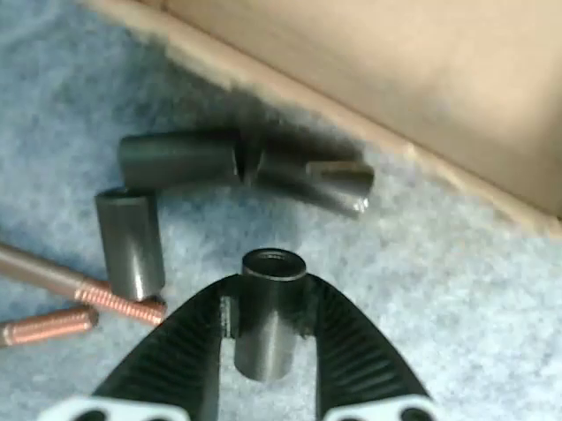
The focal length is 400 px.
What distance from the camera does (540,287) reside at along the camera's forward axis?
0.15 metres

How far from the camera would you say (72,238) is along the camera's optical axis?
0.482ft

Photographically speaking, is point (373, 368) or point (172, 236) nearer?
point (373, 368)

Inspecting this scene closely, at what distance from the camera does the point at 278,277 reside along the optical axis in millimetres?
108

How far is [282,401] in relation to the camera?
0.16 meters

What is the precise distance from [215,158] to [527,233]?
0.11 metres

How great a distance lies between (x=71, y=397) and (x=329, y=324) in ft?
0.42

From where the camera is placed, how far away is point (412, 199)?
0.452 feet

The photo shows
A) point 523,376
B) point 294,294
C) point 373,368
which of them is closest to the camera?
point 373,368

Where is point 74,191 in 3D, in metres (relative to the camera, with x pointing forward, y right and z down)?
(0.141, -0.072, -0.007)

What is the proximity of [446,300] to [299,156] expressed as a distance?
81mm

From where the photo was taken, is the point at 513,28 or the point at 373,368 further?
the point at 513,28

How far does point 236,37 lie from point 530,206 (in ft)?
0.37

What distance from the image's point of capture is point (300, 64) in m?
0.13

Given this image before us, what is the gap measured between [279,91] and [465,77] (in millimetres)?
59

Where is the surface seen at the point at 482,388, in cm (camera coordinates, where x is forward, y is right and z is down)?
(15.9, 8.1, 7.2)

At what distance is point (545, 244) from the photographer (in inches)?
5.54

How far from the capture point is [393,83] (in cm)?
12.6

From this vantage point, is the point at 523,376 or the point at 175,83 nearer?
the point at 175,83

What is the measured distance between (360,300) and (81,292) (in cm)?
10.1

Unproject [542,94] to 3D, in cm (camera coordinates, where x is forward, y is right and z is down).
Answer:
(12.4, 8.3, -3.7)

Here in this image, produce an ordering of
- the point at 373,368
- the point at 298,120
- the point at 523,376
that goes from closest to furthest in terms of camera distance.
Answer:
the point at 373,368 < the point at 298,120 < the point at 523,376

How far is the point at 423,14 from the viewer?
0.390 feet
